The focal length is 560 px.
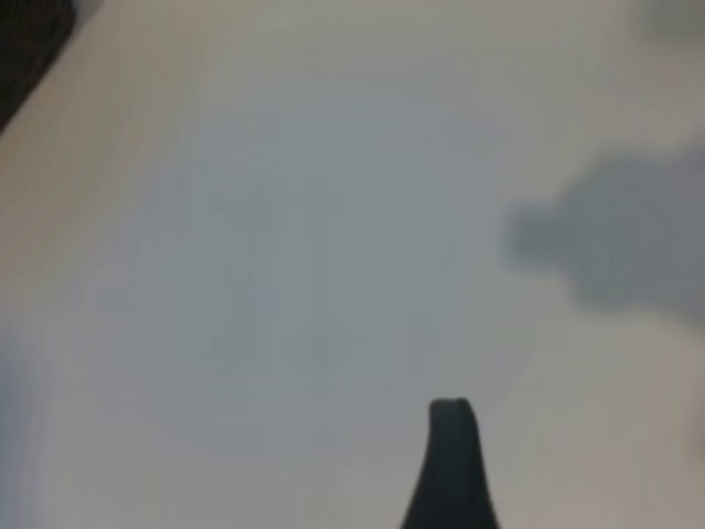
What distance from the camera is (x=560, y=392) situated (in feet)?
0.931

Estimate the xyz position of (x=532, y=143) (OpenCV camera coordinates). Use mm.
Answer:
(101, -62, 324)

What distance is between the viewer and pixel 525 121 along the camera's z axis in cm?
32.8

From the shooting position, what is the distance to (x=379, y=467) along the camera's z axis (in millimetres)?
296

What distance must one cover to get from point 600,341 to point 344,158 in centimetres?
17.9

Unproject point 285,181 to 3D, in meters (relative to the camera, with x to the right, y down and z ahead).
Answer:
(-0.044, -0.045, 0.357)

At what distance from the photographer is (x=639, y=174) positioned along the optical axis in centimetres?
30.4

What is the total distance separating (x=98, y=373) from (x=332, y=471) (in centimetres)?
16.3

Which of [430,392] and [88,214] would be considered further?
[88,214]

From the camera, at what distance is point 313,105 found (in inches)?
14.43

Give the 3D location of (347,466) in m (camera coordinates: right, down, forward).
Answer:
(-0.005, 0.114, 0.301)

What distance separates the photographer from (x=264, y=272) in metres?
0.345

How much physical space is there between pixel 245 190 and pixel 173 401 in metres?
0.136

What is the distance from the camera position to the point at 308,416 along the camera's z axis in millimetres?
313

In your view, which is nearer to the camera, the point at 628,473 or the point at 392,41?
the point at 628,473

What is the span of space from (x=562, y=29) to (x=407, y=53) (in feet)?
0.304

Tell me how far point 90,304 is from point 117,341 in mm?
33

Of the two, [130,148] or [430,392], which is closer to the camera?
[430,392]

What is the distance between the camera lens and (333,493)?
0.299 meters

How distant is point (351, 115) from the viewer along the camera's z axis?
1.176 feet

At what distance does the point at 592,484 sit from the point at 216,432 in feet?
0.654
